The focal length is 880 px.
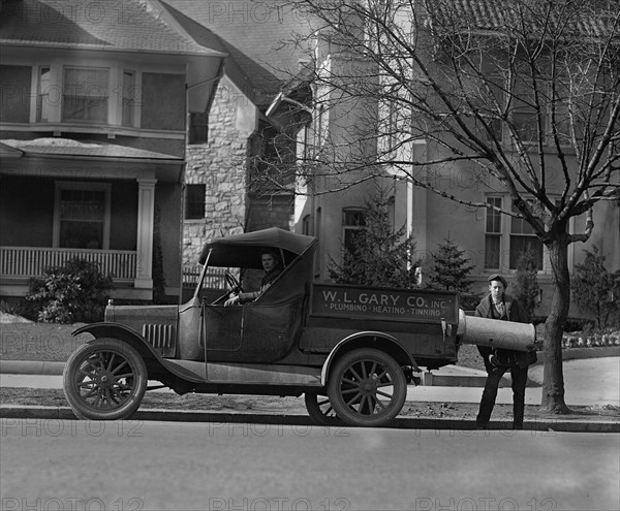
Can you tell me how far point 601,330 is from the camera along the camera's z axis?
1934 centimetres

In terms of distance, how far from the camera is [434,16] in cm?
1155

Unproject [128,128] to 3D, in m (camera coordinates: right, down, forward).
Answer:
(-4.45, -3.12, 21.64)

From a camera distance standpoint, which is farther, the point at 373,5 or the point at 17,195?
the point at 17,195

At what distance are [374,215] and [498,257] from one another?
4.02 metres

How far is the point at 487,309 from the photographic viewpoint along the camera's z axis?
30.8 ft

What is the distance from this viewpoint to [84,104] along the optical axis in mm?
21719

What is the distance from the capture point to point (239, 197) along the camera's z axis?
1415 inches

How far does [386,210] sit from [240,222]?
15.2m

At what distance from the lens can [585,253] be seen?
21.5 metres

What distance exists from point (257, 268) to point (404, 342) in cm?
194

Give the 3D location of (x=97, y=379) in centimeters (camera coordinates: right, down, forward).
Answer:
(-201, 117, 834)

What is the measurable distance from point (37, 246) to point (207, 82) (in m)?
6.36

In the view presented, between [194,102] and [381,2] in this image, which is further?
[194,102]

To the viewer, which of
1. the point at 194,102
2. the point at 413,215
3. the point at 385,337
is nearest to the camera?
the point at 385,337

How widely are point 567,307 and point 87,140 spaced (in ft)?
45.9

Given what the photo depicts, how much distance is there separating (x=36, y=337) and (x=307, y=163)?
23.9ft

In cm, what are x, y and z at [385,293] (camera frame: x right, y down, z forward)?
(76, 38, 880)

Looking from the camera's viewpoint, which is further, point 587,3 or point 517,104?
point 517,104

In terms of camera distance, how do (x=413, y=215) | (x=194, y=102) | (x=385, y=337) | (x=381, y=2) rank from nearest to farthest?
(x=385, y=337)
(x=381, y=2)
(x=413, y=215)
(x=194, y=102)

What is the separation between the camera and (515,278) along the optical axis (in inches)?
815

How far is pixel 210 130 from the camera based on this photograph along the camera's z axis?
1454 inches

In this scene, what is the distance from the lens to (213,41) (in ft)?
118
